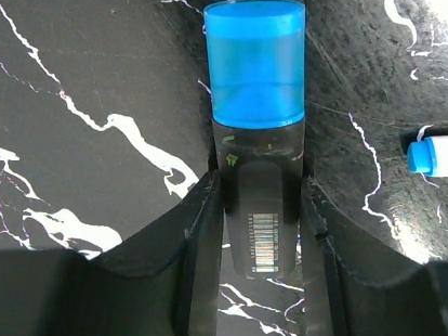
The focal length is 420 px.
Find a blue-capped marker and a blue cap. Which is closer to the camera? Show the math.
Blue-capped marker: at (254, 36), depth: about 10.3 cm
Blue cap: at (421, 152), depth: about 13.6 cm
Comparison: 10.3 < 13.6
Answer: blue-capped marker
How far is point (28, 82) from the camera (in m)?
0.132
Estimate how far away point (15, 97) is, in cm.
13.5
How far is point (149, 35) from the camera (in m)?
0.123
